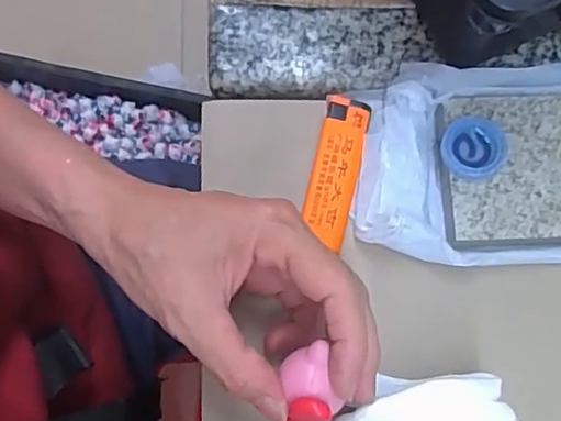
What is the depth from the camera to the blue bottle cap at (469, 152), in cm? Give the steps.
Edge pixels: (439, 148), (507, 148)
Physical span across the view ≈ 3.3 cm
Apparent span = 507 − 439 = 68 px
Focal length ≈ 630 px
Distance = focal length × physical span / apparent span = 630 × 3.3 / 68 = 30.6 cm
